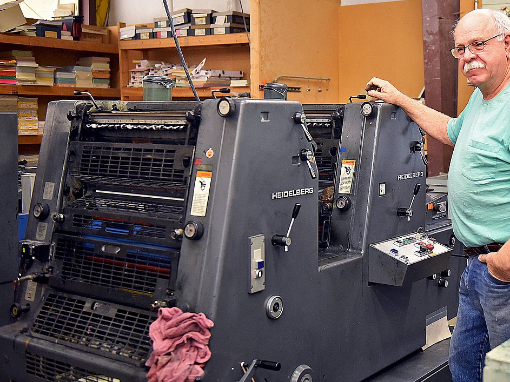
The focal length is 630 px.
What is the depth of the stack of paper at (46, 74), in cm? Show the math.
Edges: (34, 71), (55, 71)
Physical span ≈ 20.0 cm
Span in pixels = 55 − 34 = 21 px
Distance from the camera = focal length × physical span ÷ span in pixels = 630 × 20.0 ÷ 21 = 600.0 cm
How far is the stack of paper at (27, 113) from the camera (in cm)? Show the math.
Edges: (28, 97), (27, 134)
Physical span ≈ 36.1 cm
Span in pixels = √((28 − 27)² + (134 − 97)²) = 37 px
Distance from the camera = focal length × physical span ÷ span in pixels = 630 × 36.1 ÷ 37 = 614.7 cm
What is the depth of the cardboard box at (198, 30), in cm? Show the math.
Edges: (189, 30), (210, 29)
Physical span ≈ 19.5 cm
Span in pixels = √((210 − 189)² + (30 − 29)²) = 21 px
Distance from the camera = focal length × physical span ÷ span in pixels = 630 × 19.5 ÷ 21 = 585.0 cm
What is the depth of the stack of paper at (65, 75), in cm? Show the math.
Edges: (54, 77), (75, 77)
Physical span ≈ 22.0 cm
Span in pixels = 75 − 54 = 21 px
Distance from the camera = focal length × physical span ÷ span in pixels = 630 × 22.0 ÷ 21 = 660.0 cm
